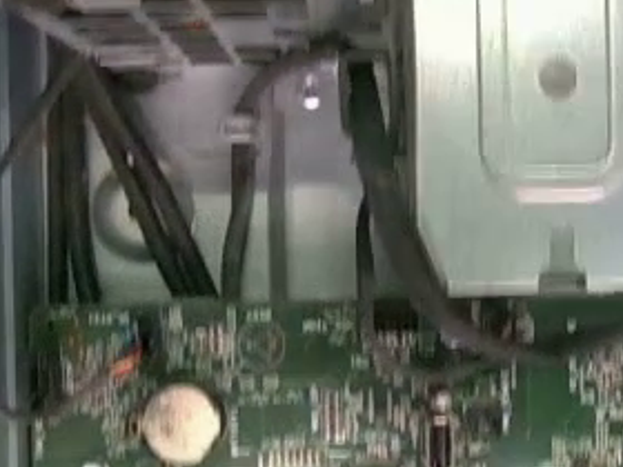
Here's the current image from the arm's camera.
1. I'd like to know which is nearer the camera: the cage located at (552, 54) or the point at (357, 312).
It's the cage located at (552, 54).
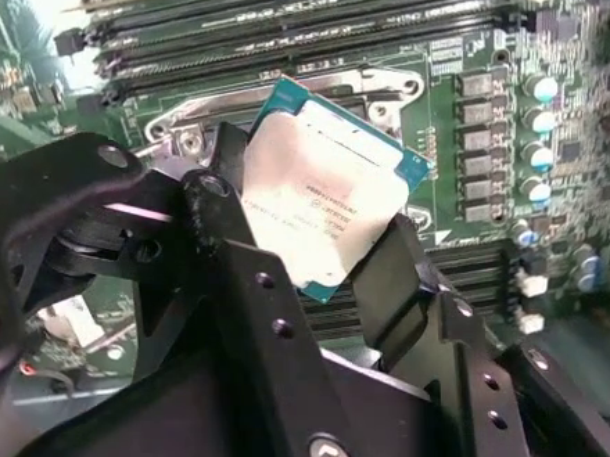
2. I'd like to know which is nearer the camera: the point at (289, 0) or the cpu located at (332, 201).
It's the cpu located at (332, 201).
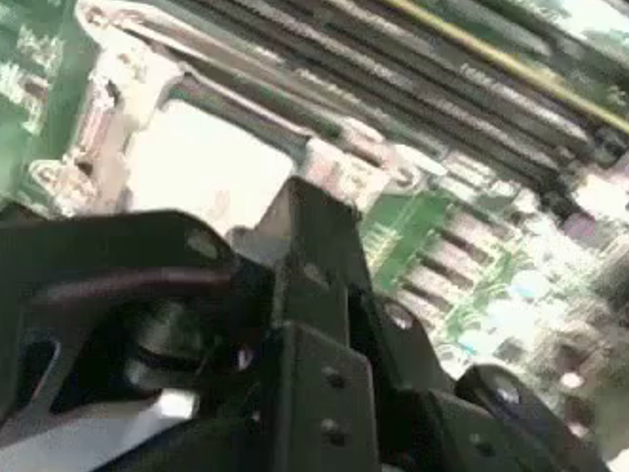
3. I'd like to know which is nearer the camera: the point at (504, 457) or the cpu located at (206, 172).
It's the point at (504, 457).
